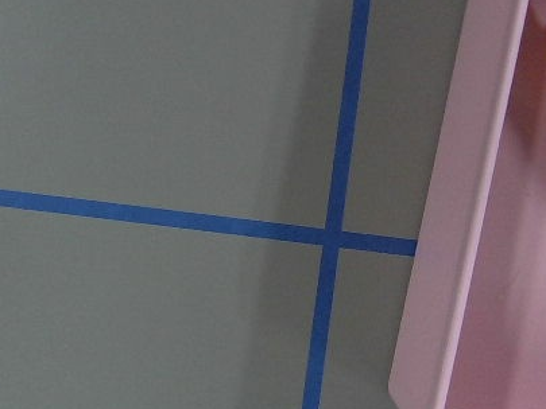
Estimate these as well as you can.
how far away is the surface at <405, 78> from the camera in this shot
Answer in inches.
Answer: 15.2
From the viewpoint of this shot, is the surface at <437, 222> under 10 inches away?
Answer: nope
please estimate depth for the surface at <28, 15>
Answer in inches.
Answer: 14.5
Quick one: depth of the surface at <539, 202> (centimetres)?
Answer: 38.8
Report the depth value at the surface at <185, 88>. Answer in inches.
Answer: 14.8
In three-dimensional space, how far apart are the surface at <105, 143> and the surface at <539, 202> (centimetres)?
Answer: 26.0
